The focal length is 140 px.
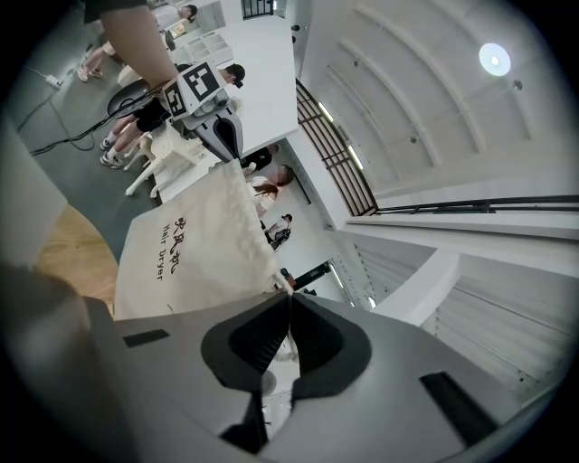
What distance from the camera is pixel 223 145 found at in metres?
0.227

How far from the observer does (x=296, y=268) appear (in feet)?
14.006

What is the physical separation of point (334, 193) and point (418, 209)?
5.766 ft

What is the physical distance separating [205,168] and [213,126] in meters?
1.571

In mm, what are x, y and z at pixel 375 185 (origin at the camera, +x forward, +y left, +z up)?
(5474, -3750, 1810)

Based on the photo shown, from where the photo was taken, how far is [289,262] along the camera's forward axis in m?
4.223

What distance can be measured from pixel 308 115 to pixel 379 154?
129.32 inches

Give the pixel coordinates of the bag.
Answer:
(195,253)

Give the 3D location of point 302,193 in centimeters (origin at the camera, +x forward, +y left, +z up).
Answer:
(376.0, -29.3, 92.6)

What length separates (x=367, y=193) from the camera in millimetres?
3192

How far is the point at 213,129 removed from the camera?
0.666 ft

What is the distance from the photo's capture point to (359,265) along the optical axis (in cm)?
324.7

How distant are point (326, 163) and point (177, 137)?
293.9cm

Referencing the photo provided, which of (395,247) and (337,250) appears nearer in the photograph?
(395,247)

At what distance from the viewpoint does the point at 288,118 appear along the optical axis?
1.442 metres

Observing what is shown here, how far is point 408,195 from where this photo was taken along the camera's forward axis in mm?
3281

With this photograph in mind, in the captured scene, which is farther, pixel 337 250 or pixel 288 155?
pixel 337 250

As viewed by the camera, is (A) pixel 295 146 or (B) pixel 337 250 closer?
(A) pixel 295 146
